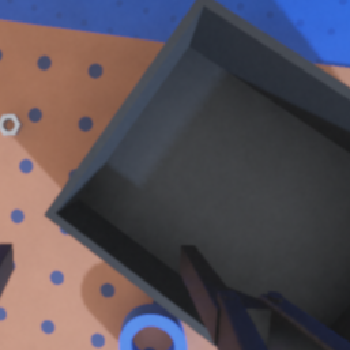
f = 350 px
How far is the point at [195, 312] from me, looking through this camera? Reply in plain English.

Roughly 0.216 metres from the viewpoint.

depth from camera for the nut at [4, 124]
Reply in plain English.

That's 0.254 metres.

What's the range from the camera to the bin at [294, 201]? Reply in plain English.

I'd estimate 0.276 metres.

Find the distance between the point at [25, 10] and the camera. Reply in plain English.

Estimated at 0.257 metres.

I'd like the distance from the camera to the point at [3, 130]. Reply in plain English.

I'd say 0.250 metres.

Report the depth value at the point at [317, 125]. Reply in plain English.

0.264 metres.

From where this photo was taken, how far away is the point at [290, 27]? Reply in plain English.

0.275 metres or so.

